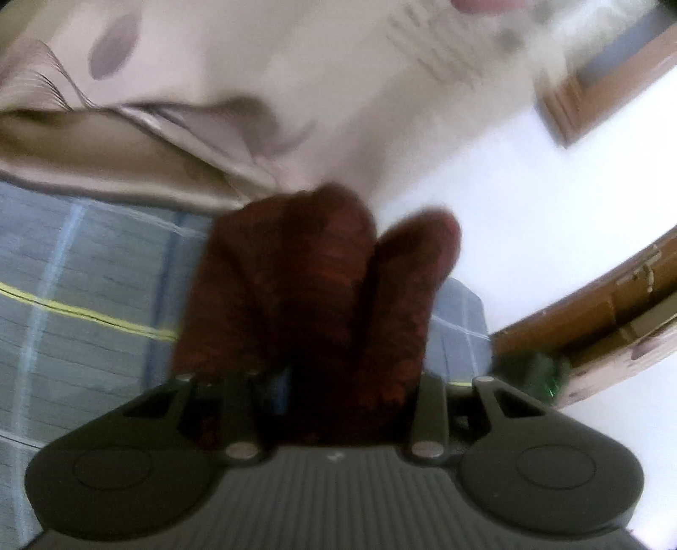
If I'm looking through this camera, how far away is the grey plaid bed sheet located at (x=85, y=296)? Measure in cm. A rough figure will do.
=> approximately 19 cm
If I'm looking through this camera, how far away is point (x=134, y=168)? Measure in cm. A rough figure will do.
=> approximately 26 cm
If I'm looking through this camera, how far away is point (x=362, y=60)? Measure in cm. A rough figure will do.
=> approximately 23 cm
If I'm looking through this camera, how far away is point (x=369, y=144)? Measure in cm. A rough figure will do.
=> approximately 33 cm
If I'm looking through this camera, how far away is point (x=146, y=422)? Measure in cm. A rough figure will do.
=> approximately 6 cm
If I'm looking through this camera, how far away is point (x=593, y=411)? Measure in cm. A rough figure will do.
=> approximately 107 cm
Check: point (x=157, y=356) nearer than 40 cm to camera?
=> yes
